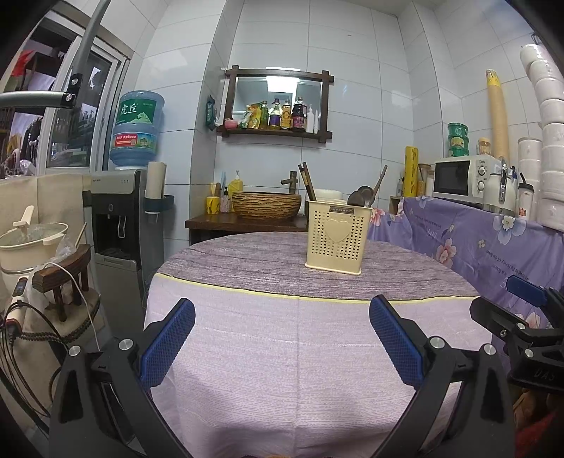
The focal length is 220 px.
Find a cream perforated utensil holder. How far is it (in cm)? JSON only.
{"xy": [337, 229], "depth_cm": 46.2}
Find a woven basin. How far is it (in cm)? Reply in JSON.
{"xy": [265, 205], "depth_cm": 103.6}
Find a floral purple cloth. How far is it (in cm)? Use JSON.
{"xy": [463, 248], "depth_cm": 68.4}
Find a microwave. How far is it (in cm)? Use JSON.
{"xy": [461, 177], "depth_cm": 80.9}
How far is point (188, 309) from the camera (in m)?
0.10
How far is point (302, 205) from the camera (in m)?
1.43
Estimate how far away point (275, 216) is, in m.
1.07
